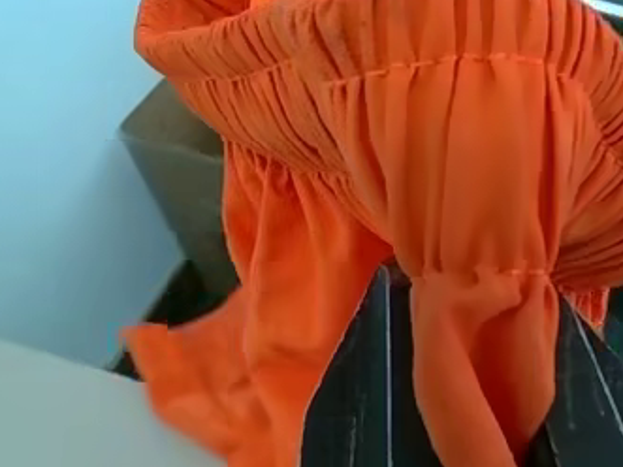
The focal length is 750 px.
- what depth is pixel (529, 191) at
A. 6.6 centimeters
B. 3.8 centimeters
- A.
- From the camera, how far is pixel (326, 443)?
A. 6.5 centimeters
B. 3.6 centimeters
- A.
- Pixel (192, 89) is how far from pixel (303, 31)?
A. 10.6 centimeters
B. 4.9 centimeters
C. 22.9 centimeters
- B.
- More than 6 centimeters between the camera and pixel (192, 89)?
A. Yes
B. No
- A.
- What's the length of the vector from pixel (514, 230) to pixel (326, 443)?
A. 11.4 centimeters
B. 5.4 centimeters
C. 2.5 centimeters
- C.
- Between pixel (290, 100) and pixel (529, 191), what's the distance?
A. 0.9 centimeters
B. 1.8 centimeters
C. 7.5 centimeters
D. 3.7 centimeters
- D.
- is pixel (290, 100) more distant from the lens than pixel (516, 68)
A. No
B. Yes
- B.
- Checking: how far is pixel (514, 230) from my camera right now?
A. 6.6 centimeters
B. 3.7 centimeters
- A.
